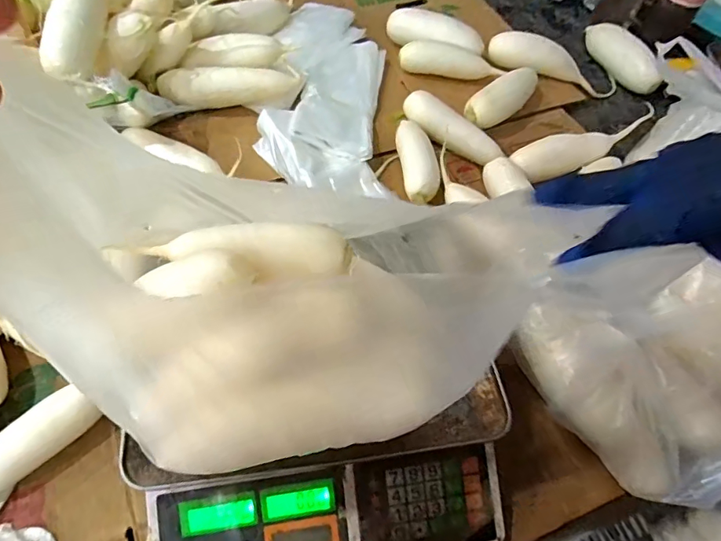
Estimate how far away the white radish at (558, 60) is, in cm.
82.2
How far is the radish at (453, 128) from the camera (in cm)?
69.3
